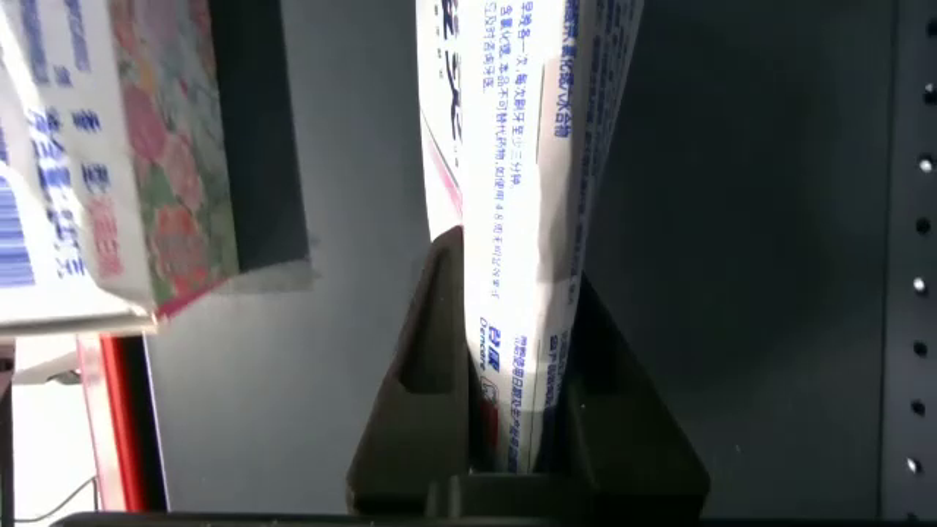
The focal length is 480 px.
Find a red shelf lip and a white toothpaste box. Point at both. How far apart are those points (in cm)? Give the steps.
Red shelf lip: at (98, 353), depth ≈ 15.9 cm
White toothpaste box: at (119, 248), depth ≈ 9.8 cm
Difference in the image plane ≈ 6.2 cm
Depth difference = 15.9 - 9.8 = 6.1 cm
Total distance = √(difference in the image plane² + depth difference²) = √(6.2² + 6.1²) = 8.7 cm
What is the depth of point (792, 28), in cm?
18.7
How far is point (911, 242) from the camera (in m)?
0.187
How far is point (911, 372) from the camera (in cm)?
19.1
